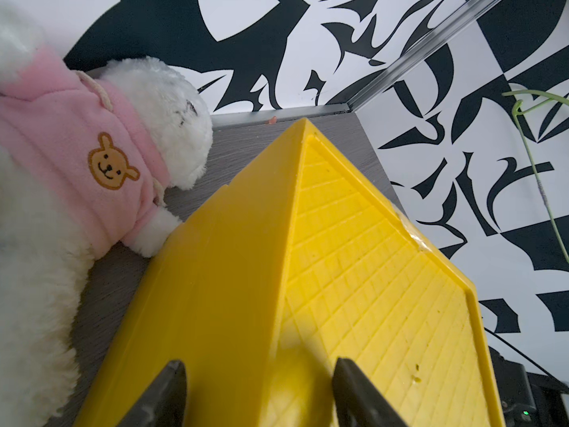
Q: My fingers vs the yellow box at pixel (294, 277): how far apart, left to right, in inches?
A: right 0.6
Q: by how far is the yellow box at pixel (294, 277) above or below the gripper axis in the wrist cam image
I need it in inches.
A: up 0.9
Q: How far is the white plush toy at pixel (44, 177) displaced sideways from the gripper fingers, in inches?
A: left 5.4
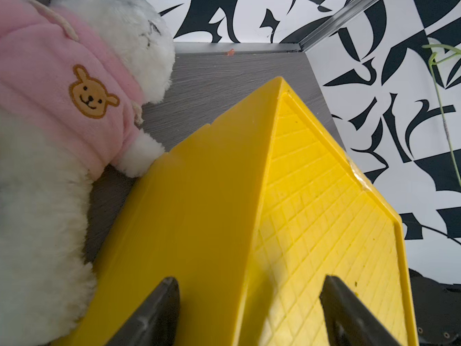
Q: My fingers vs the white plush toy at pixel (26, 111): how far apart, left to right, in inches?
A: left 5.8
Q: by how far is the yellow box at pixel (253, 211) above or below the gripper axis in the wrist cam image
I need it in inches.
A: up 1.1
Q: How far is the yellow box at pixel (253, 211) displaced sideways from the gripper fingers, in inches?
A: right 0.1
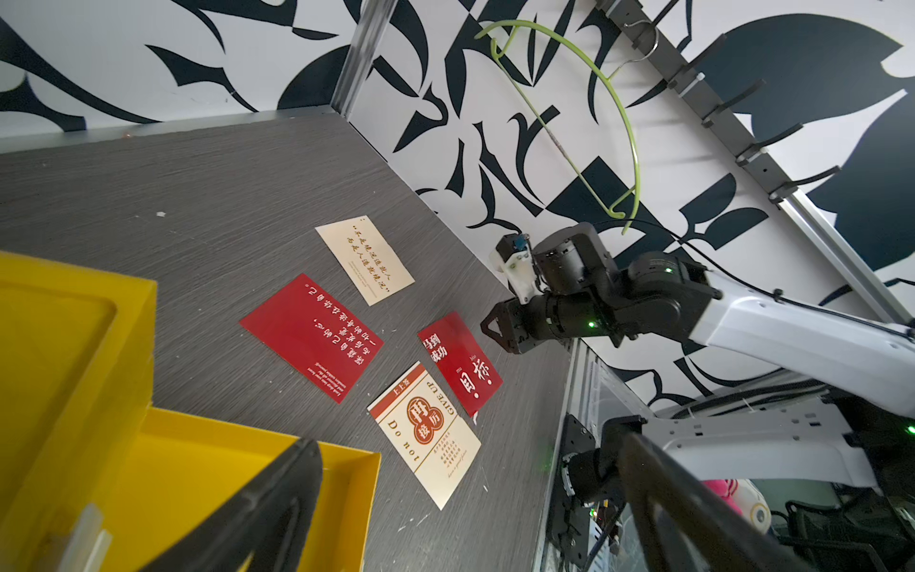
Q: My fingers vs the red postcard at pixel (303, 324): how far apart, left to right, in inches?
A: left 8.0
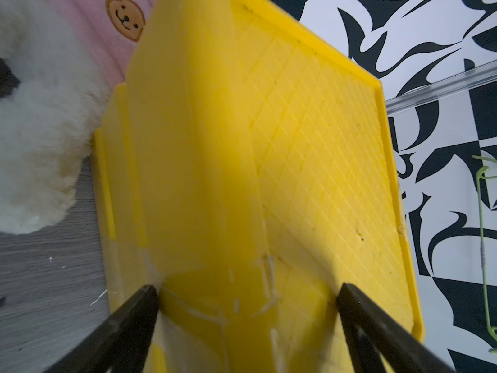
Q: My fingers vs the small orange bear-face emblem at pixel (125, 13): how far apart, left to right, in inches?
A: left 4.0
